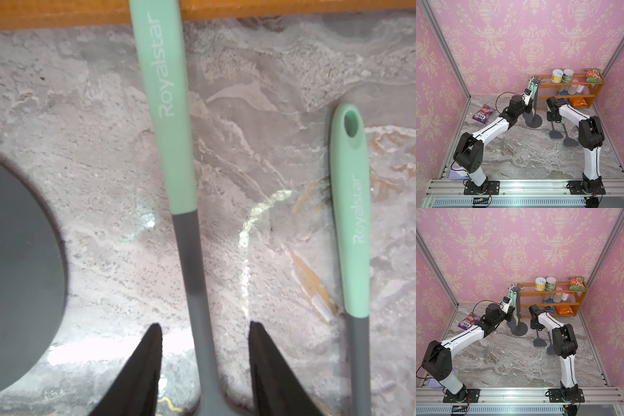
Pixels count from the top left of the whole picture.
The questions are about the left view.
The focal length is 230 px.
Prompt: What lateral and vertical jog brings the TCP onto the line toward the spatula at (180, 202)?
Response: 1.2 centimetres to the left / 4.0 centimetres up

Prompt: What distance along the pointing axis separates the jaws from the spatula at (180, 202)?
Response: 3.4 centimetres

